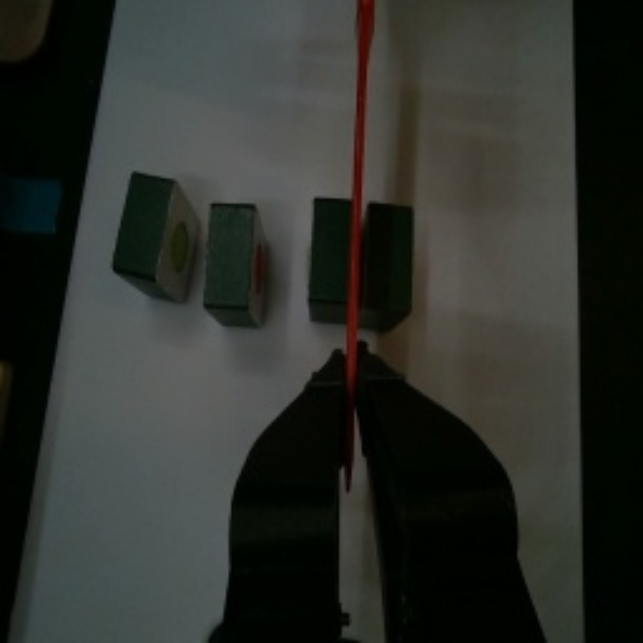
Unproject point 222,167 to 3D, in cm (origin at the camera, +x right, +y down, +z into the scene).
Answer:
(-5.1, -6.0, 20.0)

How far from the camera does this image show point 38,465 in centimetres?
18.7

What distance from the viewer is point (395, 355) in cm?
19.1

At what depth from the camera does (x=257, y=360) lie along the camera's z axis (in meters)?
0.19

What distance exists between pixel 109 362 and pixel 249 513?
0.498ft

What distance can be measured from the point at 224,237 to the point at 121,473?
0.10 metres

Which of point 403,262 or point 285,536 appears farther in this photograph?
point 403,262

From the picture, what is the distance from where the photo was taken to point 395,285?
0.16 m

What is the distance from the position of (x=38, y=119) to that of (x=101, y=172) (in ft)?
0.14

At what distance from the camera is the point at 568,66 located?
0.20 m

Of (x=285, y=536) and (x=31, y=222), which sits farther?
(x=31, y=222)

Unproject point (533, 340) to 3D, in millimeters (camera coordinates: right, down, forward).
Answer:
(103, 6, 191)

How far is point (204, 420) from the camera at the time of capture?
0.19m

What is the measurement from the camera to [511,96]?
0.20 meters

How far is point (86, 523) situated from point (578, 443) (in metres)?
0.23

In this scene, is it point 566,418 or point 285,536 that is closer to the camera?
point 285,536

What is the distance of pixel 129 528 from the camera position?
0.18 m

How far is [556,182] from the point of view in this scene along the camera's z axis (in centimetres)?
19.8

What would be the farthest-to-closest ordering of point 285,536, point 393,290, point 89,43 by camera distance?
1. point 89,43
2. point 393,290
3. point 285,536

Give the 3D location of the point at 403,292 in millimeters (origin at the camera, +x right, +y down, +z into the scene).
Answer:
(32, -9, 157)

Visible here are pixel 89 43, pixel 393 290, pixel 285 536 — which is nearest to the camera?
pixel 285 536

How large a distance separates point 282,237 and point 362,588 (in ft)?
0.43

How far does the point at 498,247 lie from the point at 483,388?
5.3 centimetres
